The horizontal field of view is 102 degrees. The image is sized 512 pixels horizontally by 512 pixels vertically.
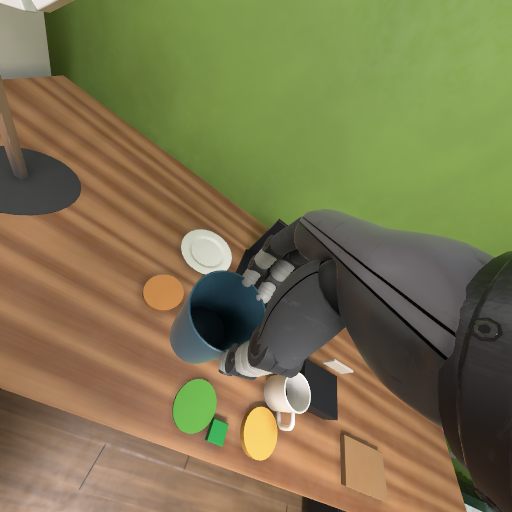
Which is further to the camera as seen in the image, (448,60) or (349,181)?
(349,181)

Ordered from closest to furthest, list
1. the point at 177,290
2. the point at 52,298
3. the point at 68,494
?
the point at 52,298, the point at 177,290, the point at 68,494

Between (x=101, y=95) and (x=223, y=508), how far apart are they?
1.948 m

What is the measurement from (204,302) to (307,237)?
0.492ft

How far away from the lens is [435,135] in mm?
691

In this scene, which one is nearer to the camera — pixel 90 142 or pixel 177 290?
pixel 177 290

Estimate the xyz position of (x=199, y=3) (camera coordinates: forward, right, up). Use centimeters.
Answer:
(62.3, -17.3, 77.2)

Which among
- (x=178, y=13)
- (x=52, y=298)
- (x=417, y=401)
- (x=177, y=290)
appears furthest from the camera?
(x=178, y=13)

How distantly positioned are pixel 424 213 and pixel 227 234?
0.840m

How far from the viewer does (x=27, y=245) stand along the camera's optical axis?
0.444 m

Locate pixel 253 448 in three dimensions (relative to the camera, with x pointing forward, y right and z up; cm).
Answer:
(47.4, -0.6, -44.7)

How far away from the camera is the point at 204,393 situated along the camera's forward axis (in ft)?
1.584

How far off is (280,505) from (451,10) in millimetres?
2062

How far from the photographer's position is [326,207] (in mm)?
965

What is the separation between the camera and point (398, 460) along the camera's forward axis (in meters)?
0.713

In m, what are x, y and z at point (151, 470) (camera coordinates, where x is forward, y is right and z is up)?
(0.890, -0.456, -0.936)

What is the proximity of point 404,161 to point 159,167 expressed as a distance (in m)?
0.923

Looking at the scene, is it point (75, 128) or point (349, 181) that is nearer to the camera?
point (75, 128)

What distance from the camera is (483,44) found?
0.542 m

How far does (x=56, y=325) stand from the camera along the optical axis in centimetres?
40.7

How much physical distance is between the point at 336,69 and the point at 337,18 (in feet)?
0.357

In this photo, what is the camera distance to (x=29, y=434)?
2.509 feet

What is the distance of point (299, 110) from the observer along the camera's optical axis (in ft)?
2.426
